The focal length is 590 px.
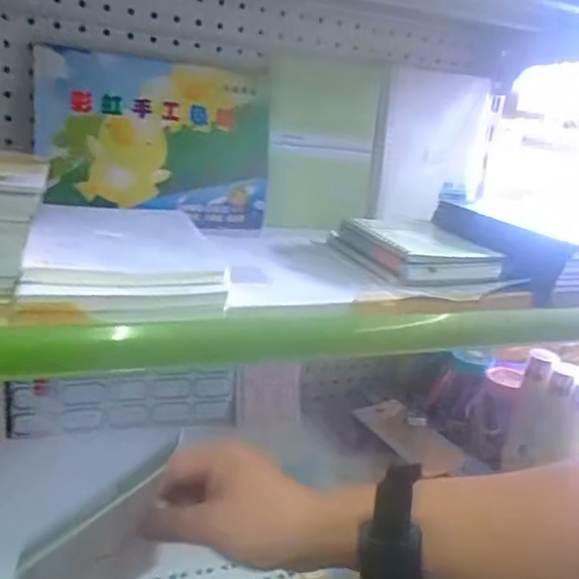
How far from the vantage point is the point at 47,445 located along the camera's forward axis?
0.73 metres

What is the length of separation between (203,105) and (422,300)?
1.184ft

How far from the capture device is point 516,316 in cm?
50.6

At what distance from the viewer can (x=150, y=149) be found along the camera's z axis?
66.2 cm

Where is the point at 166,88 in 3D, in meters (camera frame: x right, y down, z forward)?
(-0.137, -0.224, 0.655)

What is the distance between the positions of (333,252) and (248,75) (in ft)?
0.83

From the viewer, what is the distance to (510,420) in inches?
29.07

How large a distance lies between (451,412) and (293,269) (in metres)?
0.42

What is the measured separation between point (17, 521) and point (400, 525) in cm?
45.1

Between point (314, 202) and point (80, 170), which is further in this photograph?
point (314, 202)

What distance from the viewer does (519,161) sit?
85.3 centimetres

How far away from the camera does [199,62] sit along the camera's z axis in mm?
679

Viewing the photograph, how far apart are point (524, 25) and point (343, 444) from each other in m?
0.56

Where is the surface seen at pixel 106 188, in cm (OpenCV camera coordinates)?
(-20.4, -11.2, 65.5)

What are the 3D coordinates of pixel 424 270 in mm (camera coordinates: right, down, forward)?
(121, -17, 528)

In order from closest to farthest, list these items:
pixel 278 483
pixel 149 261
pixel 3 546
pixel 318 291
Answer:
pixel 278 483, pixel 149 261, pixel 318 291, pixel 3 546

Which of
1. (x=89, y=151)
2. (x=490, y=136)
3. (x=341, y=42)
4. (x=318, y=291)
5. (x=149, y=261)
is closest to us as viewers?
(x=149, y=261)

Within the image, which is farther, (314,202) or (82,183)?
(314,202)

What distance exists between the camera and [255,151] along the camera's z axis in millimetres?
717

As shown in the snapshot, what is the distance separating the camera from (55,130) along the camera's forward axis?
0.63m

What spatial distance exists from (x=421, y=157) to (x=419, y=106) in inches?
2.73

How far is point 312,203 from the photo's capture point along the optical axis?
752 mm

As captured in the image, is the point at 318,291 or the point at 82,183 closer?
the point at 318,291
